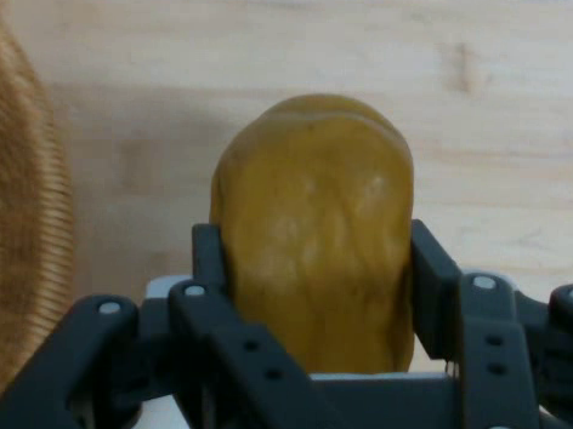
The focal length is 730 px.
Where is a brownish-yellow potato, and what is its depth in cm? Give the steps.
Pixel: (317, 227)
Edges: (221, 233), (410, 233)
Apparent size = 410 - 221 = 189 px
Physical size ≈ 4.4 cm
Depth = focal length · physical size / apparent size = 730 · 4.4 / 189 = 17.0 cm
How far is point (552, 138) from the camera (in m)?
0.311
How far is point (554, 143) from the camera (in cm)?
31.1
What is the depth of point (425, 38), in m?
0.322
